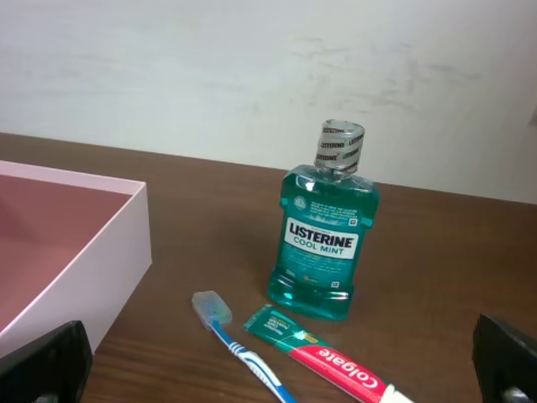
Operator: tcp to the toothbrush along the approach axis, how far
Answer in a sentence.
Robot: The approach-axis offset between the TCP and the toothbrush is 19.0 cm.
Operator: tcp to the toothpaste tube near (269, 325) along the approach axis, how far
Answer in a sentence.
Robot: The approach-axis offset between the TCP and the toothpaste tube is 17.0 cm.
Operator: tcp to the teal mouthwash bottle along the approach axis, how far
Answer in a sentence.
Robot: The approach-axis offset between the TCP and the teal mouthwash bottle is 18.3 cm.
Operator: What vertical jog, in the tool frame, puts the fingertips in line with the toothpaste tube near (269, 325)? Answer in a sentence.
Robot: The up/down offset of the toothpaste tube near (269, 325) from the tool axis, in the end effector's frame, is 15.1 cm down.
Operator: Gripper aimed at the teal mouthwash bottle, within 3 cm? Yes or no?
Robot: no
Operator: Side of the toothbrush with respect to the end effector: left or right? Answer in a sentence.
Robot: Horizontally, the toothbrush is offset from the gripper to the left.
